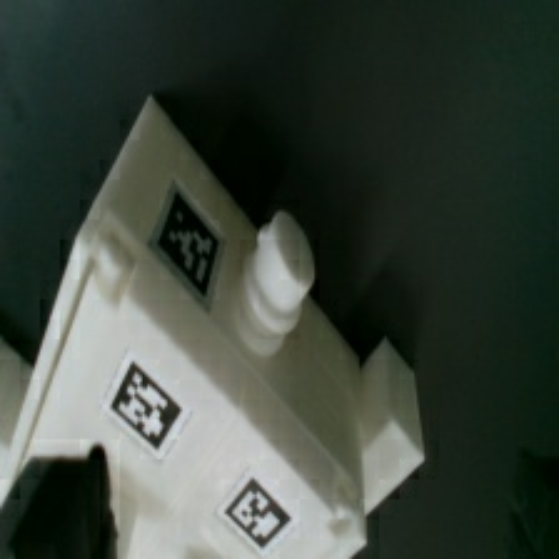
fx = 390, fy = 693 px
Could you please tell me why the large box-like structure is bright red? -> It isn't red; it's white or cream.
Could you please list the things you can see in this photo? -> There is a pale box-like structure with square marker tags, a rounded knob-like piece and a small block on it, plus dark gripper parts at the edges, all against a dark surface.
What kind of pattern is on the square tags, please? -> Blocky black-and-white marker patterns.
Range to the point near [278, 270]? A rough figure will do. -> approximately 6 in
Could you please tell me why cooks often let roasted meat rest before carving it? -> Resting helps the meat hold on to its juices when it is cut.
